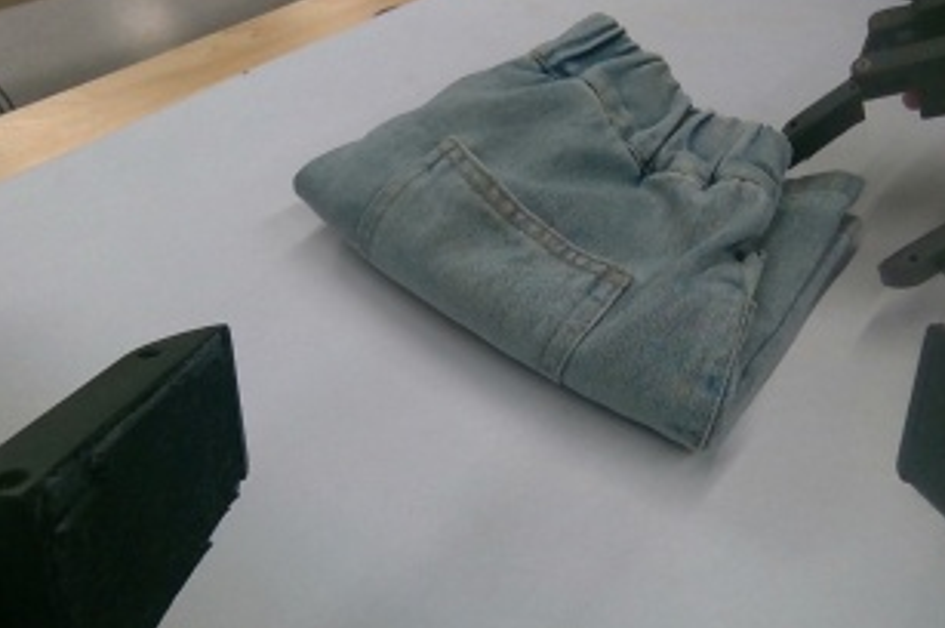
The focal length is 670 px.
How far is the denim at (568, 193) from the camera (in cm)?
27.4
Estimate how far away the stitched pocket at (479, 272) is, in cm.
24.7
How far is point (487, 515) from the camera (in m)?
0.220
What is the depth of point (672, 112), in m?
0.289
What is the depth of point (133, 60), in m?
1.799
